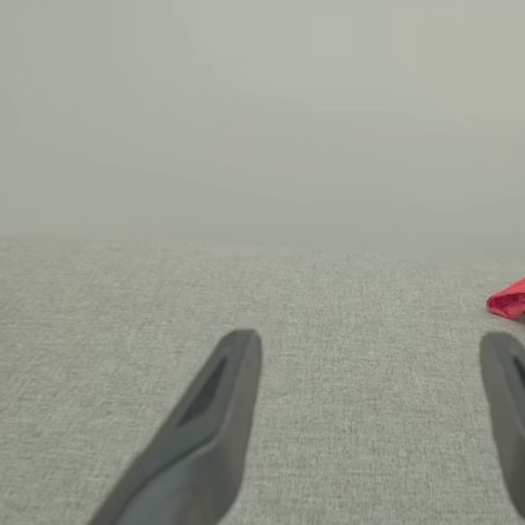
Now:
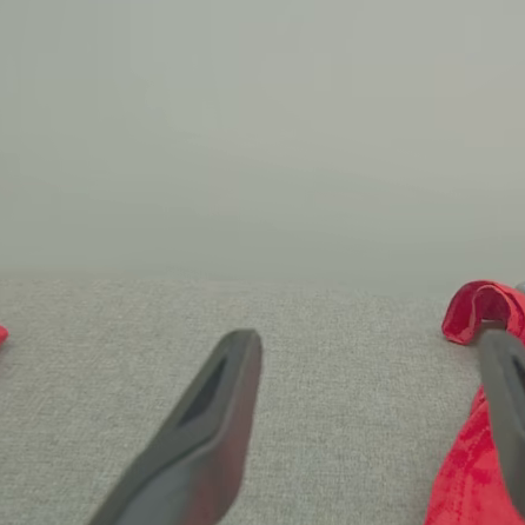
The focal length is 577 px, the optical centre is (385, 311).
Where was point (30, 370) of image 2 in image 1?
[11, 347]
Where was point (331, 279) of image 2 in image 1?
[347, 245]
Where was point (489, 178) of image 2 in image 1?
[519, 133]
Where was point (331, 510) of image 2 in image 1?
[367, 518]
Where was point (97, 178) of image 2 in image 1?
[95, 136]
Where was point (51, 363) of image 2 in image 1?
[36, 338]
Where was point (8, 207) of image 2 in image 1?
[2, 169]
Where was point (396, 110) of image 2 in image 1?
[419, 57]
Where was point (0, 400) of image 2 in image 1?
out of view
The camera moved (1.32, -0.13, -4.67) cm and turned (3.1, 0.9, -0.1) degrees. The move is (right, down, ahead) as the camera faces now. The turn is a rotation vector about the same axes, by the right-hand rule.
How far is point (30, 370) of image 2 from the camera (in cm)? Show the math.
Match in image 1: (11, 347)
Lens distortion: small
Corrected for the turn = (11, 347) rotated by (-3.1, -0.9, 0.1) degrees = (-4, 378)
Shift in x = -4 - 30 = -34 px
Pixels from centre = -4 - 385 = -389 px
Depth = (focal length * move right - pixels from centre * move ahead) / shift = (577 * 1.32 - (-389) * (-4.67)) / (-34) = (761.64 - 1816.63) / (-34) = -1054.99 / (-34) = 31.0 cm
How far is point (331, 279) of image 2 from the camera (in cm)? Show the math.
Match in image 1: (347, 245)
Lens distortion: small
Corrected for the turn = (347, 245) rotated by (-3.1, -0.9, 0.1) degrees = (338, 276)
Shift in x = 338 - 331 = 7 px, too small to triangulate
Depth by eye: about 74.0 cm
